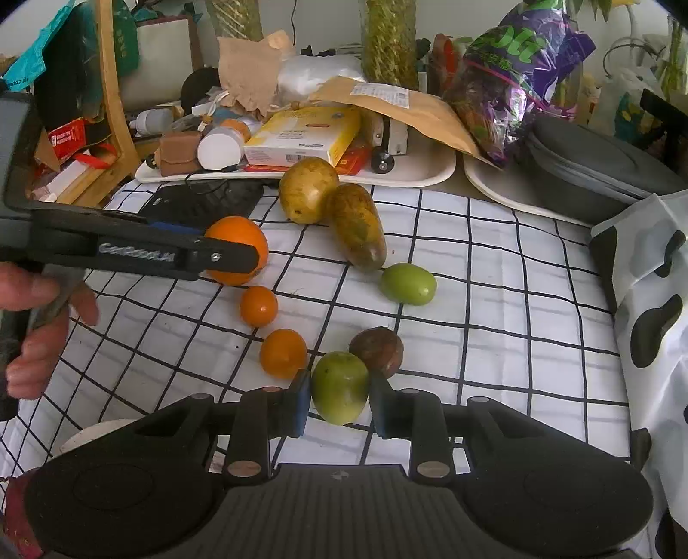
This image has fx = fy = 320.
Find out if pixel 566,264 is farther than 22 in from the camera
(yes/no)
No
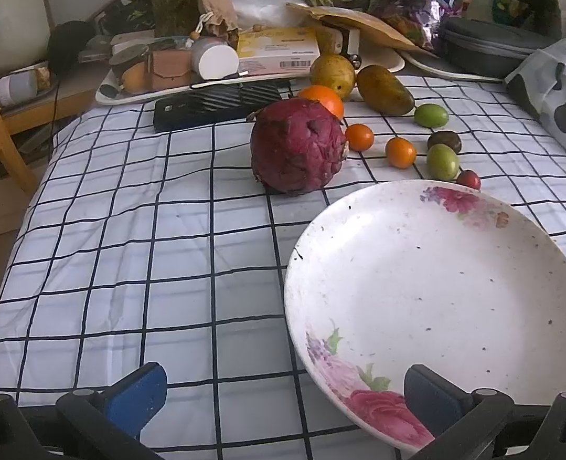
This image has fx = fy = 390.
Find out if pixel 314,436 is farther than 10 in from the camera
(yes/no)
No
